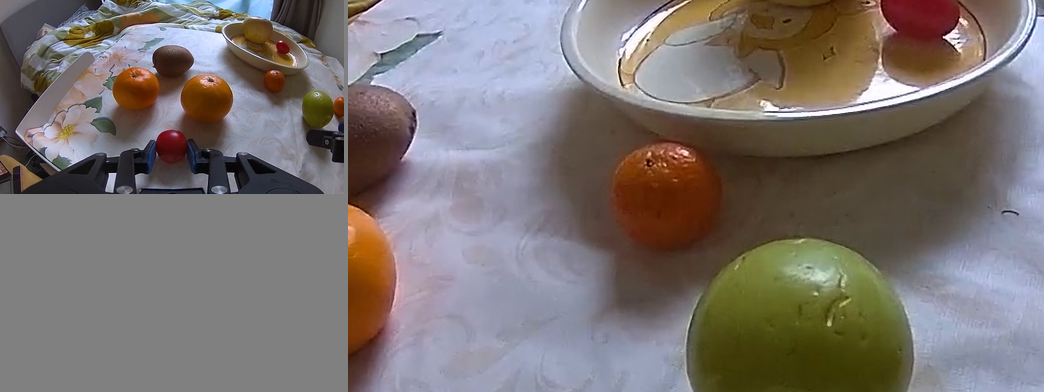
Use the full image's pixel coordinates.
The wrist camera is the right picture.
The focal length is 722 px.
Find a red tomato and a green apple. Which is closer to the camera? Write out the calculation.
Red tomato: at (918, 6), depth ≈ 28.3 cm
Green apple: at (798, 359), depth ≈ 15.4 cm
Comparison: 15.4 < 28.3
Answer: green apple
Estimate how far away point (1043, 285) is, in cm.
21.1
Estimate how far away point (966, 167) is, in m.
0.248
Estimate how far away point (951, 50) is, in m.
0.288
